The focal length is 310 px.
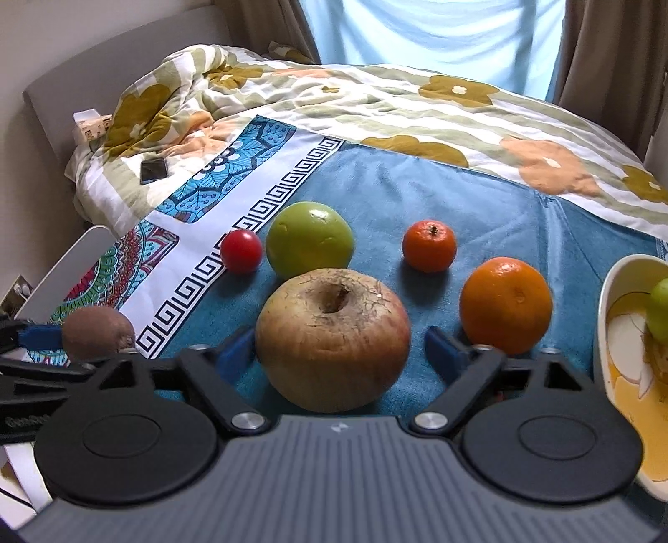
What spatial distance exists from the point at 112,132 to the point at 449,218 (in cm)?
104.1

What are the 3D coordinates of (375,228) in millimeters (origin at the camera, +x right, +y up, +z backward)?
(30, 23, -245)

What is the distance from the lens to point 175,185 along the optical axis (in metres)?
0.640

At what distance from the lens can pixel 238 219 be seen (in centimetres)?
26.1

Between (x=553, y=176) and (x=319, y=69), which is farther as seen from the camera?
(x=319, y=69)

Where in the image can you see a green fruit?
[660, 309]

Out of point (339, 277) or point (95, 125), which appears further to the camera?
point (95, 125)

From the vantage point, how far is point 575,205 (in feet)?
0.828

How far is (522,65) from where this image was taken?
1040 mm

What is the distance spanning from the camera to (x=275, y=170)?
31.2 centimetres

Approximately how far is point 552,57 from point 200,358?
1616 mm

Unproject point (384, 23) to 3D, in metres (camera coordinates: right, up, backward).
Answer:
(0.225, 1.122, -1.173)

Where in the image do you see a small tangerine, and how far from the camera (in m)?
(429,245), 0.197 m

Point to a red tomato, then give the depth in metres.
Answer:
(241, 251), 0.210 metres

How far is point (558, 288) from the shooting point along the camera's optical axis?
19.2cm

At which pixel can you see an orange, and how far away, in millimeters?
(506,305), 145 millimeters

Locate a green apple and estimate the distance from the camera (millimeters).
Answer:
(309, 244), 183 millimeters

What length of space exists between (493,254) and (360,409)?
151mm

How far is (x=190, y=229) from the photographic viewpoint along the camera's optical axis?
257 millimetres

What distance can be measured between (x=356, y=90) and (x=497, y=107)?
47.0cm

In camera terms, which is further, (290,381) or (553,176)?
(553,176)

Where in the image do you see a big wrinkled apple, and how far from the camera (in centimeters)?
[333, 349], 10.4 centimeters

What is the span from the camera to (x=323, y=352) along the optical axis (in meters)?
0.104
